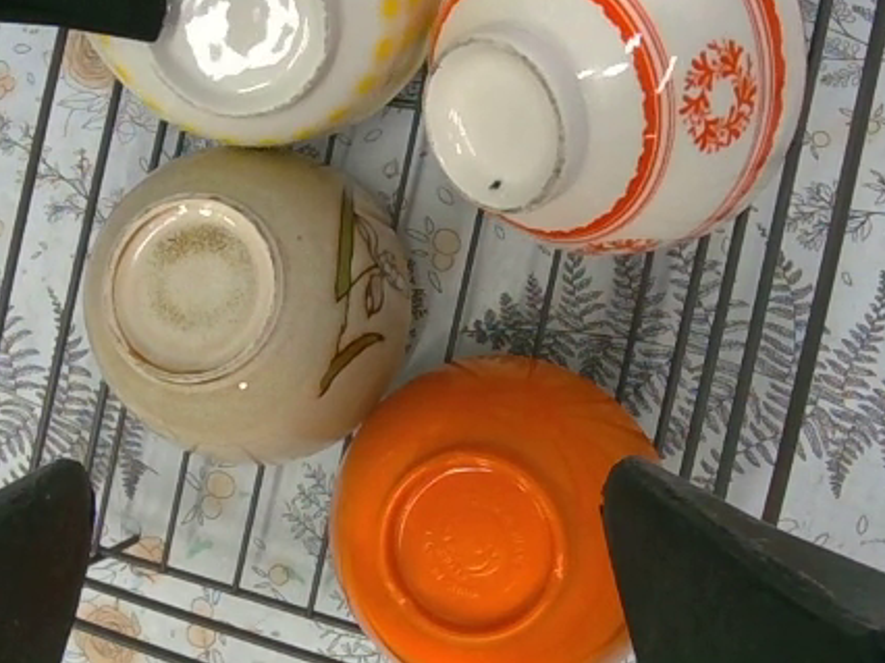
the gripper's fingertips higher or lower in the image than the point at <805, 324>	lower
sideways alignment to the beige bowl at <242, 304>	left by 3.3 cm
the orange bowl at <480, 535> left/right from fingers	right by 3.8 cm
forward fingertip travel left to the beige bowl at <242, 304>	10.8 cm
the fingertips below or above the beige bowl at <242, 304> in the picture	below
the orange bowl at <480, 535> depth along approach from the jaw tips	4.7 cm
